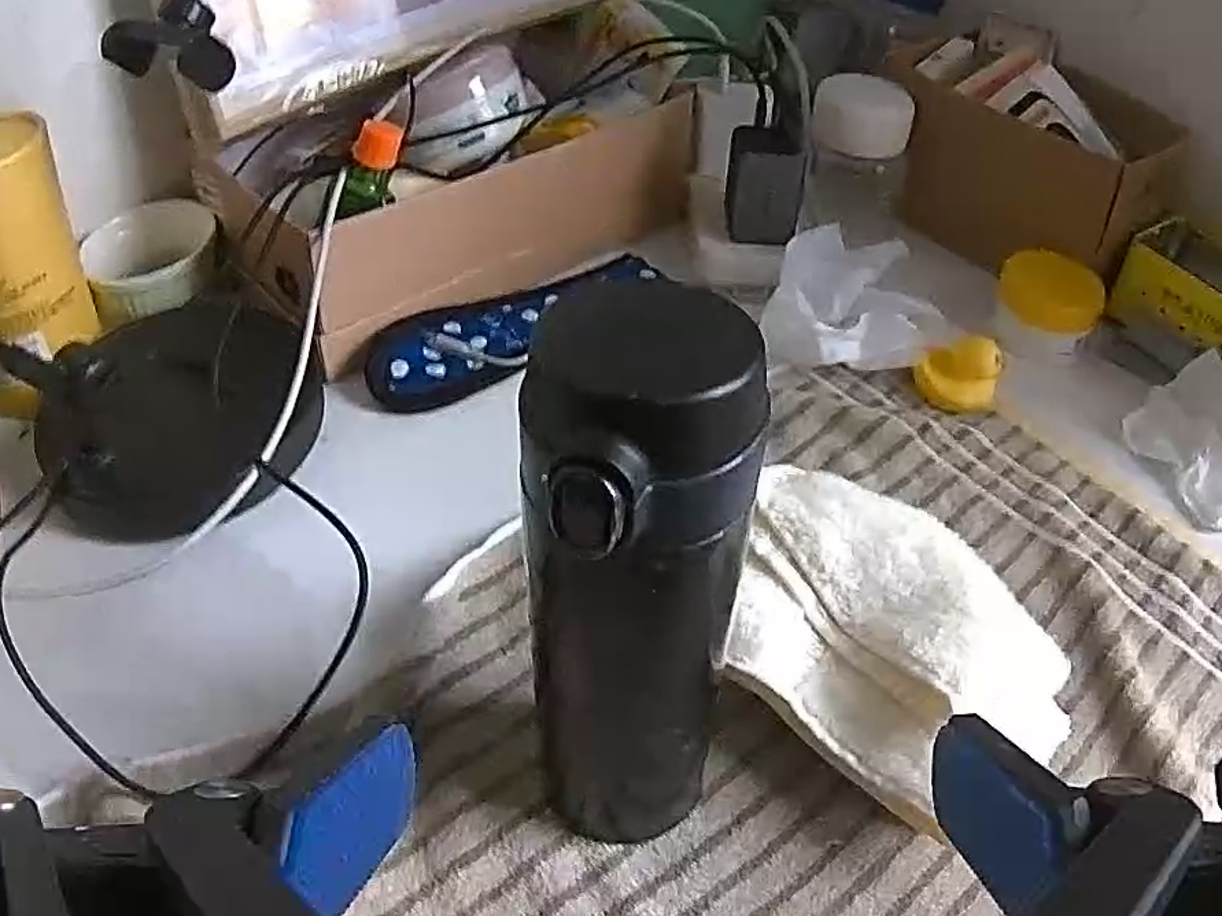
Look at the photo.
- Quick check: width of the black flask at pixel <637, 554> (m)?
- Approx. 0.056 meters
